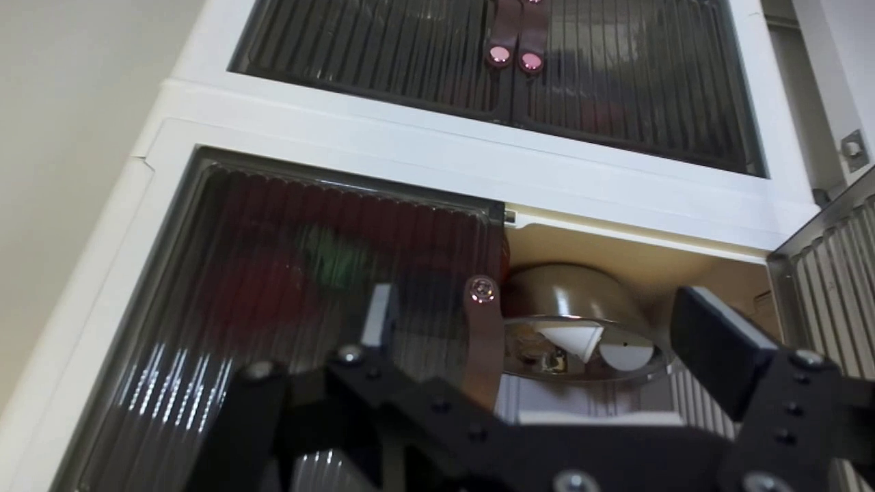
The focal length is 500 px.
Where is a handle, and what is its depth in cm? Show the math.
Position in the image: (483, 335)
Edge pixels: (468, 342), (504, 343)
Span in the image = √((504 - 468)² + (343 - 342)²) = 36 px
Physical span ≈ 1.9 cm
Depth = focal length × physical span / span in the image = 500 × 1.9 / 36 = 26.4 cm
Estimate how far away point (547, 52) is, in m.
0.388
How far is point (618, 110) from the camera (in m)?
0.378
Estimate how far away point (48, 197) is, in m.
0.541
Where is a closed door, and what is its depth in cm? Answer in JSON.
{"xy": [307, 286], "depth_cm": 29.0}
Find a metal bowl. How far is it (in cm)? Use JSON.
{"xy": [581, 294], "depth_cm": 41.5}
